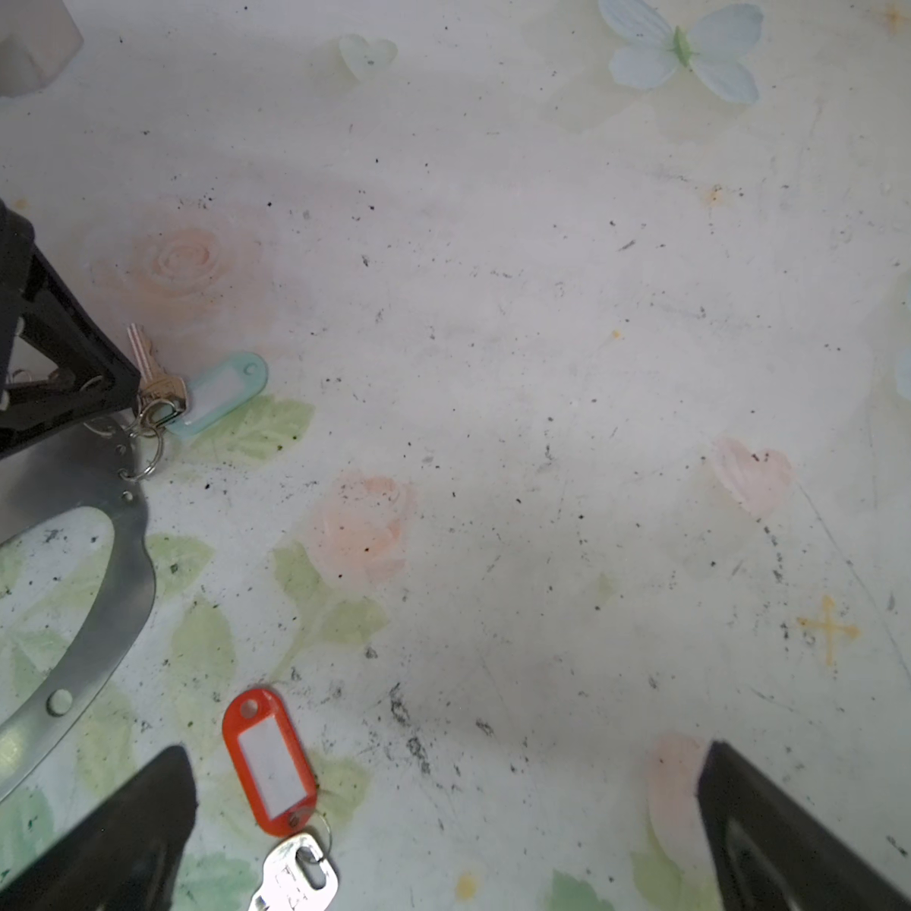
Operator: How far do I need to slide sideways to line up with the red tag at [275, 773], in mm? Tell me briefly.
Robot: Close to 60 millimeters left.
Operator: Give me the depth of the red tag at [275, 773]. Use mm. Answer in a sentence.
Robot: It's 185 millimeters away.
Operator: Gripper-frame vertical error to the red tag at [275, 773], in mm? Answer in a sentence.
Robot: Move the gripper 84 millimeters down.
